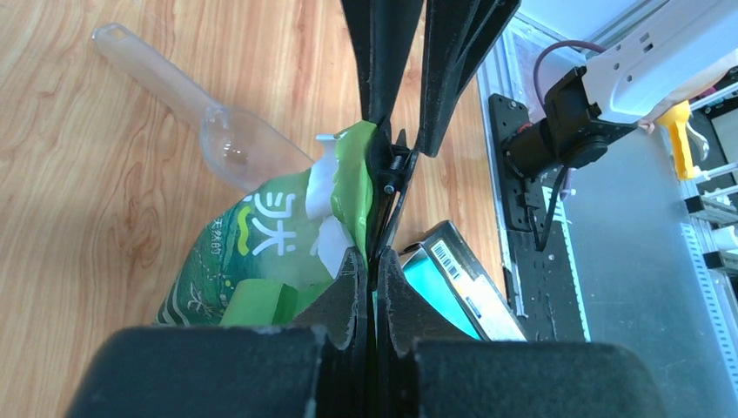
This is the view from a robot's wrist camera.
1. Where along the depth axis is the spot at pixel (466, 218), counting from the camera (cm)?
approximately 43.9 cm
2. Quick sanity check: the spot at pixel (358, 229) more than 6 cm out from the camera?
yes
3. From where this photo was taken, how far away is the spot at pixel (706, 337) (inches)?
approximately 23.6 in
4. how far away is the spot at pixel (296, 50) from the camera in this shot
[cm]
approximately 39.9 cm
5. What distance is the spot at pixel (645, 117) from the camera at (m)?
approximately 0.367 m
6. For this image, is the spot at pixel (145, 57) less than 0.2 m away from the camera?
no
